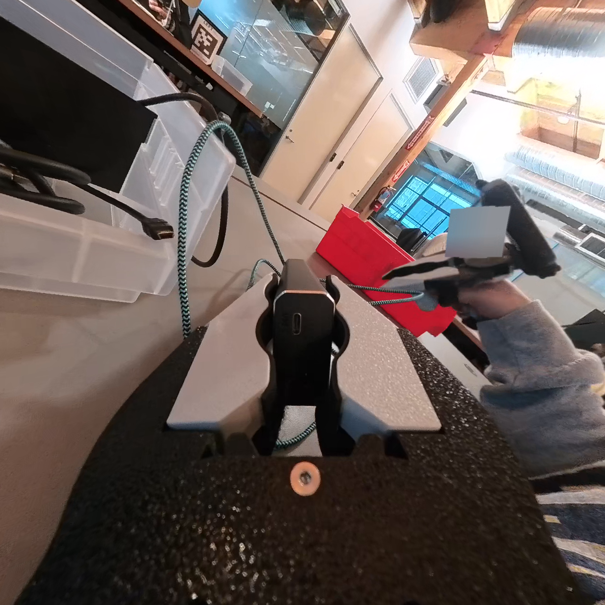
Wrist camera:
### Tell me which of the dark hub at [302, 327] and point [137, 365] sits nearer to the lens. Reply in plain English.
Comparing how far the dark hub at [302, 327] and point [137, 365] are from the camera, the nearer is the dark hub at [302, 327].

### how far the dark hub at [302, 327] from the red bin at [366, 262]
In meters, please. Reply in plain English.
distance from the dark hub at [302, 327] to the red bin at [366, 262] is roughly 0.413 m

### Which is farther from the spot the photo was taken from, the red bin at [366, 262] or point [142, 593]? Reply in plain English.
In this photo, of the red bin at [366, 262] and point [142, 593], the more distant one is the red bin at [366, 262].

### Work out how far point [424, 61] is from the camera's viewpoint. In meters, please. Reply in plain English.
Looking through the camera, point [424, 61] is about 3.929 m away.

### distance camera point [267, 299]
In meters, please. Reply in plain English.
In camera coordinates, point [267, 299] has a depth of 0.109 m.

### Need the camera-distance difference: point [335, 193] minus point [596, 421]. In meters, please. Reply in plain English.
Relative to point [596, 421], point [335, 193] is further back by 4.730 m.

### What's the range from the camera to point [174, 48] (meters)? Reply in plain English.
The depth at point [174, 48] is 1.254 m.

